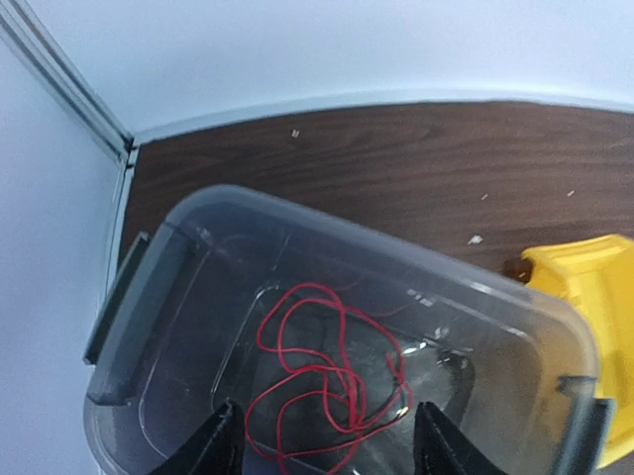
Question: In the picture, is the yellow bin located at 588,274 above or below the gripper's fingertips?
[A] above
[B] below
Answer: A

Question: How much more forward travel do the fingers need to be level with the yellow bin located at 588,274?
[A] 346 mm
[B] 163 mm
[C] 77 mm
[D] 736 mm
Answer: B

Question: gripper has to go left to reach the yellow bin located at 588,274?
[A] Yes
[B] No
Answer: B

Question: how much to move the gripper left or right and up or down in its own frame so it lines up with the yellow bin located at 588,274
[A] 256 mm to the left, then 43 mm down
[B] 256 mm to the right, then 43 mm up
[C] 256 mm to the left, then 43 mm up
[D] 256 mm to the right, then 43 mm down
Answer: D

